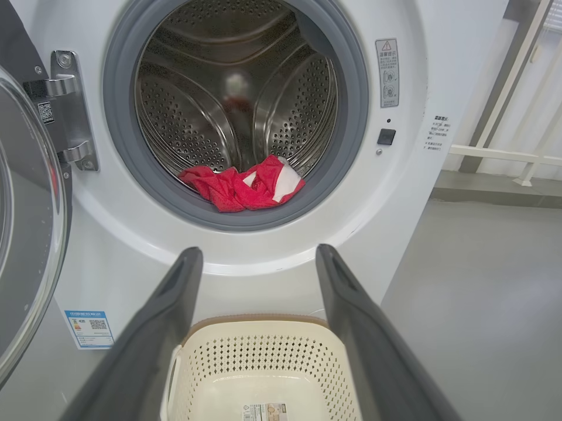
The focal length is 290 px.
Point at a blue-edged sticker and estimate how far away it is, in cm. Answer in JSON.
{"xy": [89, 323], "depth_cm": 52.4}
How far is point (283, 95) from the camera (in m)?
0.658
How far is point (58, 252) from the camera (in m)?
0.237
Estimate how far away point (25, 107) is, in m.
0.187
